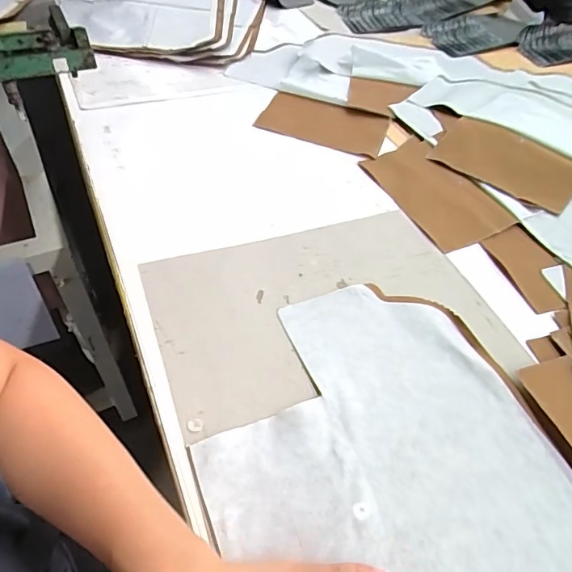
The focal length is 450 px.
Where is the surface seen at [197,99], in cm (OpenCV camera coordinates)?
(-14.5, -30.5, 73.8)

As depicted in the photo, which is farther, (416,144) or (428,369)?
(416,144)

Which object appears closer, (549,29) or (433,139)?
(433,139)

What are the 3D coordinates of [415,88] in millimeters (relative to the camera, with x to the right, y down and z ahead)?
(236, -360, 823)

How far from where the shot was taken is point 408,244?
0.576 meters

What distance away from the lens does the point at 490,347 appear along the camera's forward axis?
484 millimetres

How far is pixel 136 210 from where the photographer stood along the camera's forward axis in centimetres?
60.7

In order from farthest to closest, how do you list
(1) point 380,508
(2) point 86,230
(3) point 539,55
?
(2) point 86,230 > (3) point 539,55 > (1) point 380,508

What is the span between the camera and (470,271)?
556 millimetres

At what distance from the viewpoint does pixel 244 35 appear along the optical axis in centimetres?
90.1

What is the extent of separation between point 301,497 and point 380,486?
0.223 feet

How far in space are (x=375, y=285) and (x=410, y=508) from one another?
238mm

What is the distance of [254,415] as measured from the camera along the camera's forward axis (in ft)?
1.355

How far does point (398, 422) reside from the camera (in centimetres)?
42.2

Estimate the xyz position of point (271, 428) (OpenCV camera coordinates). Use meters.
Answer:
(-0.013, 0.127, 0.403)

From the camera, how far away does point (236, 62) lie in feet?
2.727

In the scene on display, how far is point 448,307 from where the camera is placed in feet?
1.671

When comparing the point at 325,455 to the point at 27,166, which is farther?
the point at 27,166

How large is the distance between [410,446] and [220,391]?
18.1cm

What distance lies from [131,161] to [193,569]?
51.0 centimetres

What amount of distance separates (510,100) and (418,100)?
165 mm

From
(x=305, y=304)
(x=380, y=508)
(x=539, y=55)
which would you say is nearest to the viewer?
(x=380, y=508)

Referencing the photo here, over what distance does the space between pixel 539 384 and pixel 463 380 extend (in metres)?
0.074
